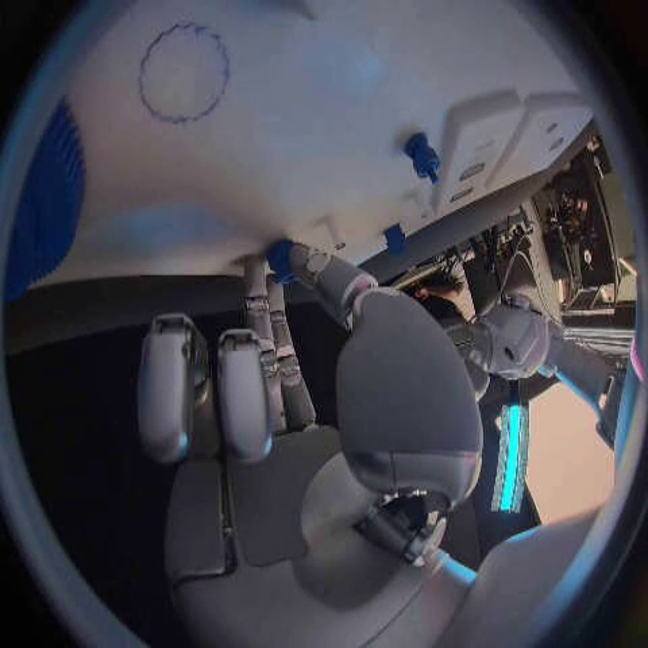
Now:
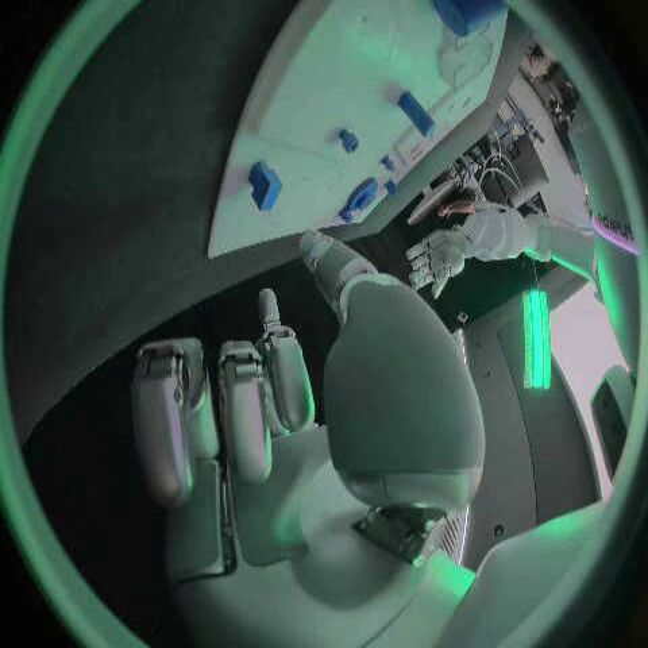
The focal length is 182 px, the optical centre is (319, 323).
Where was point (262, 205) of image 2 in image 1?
moved
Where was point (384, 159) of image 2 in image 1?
[416, 141]
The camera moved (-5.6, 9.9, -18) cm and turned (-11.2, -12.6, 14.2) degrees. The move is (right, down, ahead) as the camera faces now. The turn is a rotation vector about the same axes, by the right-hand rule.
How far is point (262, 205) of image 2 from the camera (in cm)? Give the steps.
Match in image 1: it moved, so can't triangulate
Estimated depth ~ 11.8 cm
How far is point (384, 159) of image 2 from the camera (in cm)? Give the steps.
Match in image 1: (416, 141)
Lens distortion: too large to triangulate
Estimated depth ~ 22.1 cm
